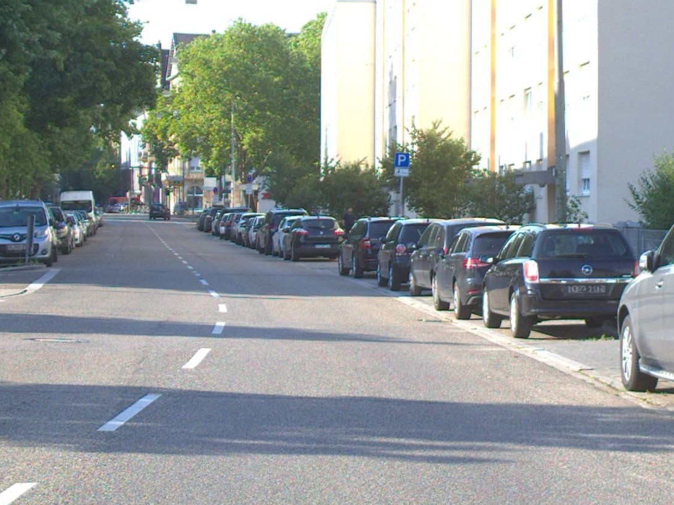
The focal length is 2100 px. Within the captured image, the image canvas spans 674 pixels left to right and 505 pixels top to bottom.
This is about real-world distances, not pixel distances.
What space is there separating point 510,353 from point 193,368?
588 centimetres

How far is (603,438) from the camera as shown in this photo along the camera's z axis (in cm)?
1524

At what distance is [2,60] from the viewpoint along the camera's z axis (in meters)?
43.9

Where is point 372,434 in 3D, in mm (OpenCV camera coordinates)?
(253, 1297, 15042)

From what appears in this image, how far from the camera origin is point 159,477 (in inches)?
476

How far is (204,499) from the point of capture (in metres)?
11.2

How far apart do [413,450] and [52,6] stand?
32230mm

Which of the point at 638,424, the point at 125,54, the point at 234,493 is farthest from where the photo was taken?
the point at 125,54

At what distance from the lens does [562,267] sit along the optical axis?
88.0ft

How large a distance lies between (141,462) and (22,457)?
789 mm

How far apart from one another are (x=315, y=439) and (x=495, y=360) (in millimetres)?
9401

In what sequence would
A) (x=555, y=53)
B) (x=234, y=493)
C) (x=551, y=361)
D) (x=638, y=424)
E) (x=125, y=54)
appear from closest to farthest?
(x=234, y=493) < (x=638, y=424) < (x=551, y=361) < (x=125, y=54) < (x=555, y=53)

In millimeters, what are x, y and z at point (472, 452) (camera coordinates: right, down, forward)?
(912, 1336, 14091)

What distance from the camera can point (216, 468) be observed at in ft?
41.4

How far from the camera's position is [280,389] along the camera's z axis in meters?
18.6

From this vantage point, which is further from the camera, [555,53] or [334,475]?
[555,53]

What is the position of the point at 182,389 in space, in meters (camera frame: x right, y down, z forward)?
(-1.34, 1.18, 18.21)

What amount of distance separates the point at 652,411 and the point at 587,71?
168ft

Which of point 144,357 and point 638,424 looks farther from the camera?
point 144,357

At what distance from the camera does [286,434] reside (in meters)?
15.1

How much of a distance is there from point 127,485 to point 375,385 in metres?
8.01

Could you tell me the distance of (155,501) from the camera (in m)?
11.1

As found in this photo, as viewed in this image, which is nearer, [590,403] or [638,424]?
[638,424]
